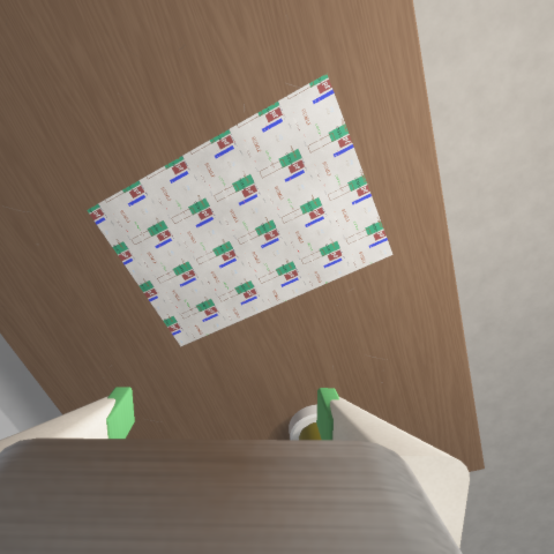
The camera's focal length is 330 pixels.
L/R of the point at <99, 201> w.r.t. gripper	left
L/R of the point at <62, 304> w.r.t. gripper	left
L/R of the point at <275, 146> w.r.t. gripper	right
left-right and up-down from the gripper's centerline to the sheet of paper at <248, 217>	right 0 centimetres; up 6 centimetres
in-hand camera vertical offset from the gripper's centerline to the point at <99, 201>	up 7 centimetres
